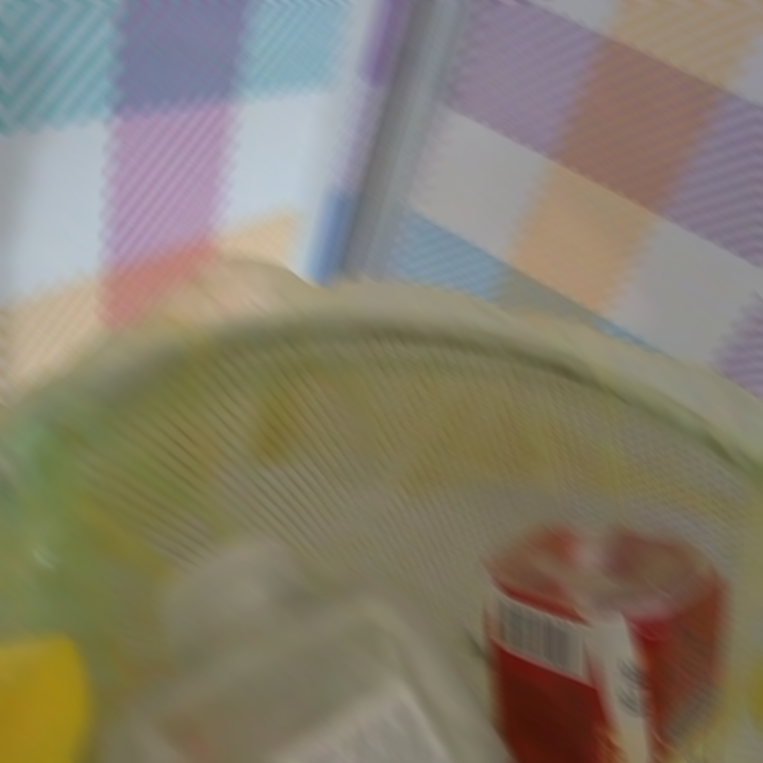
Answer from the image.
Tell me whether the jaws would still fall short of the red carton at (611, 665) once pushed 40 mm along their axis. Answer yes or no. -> Yes.
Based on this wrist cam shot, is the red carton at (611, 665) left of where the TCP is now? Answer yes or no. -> No.
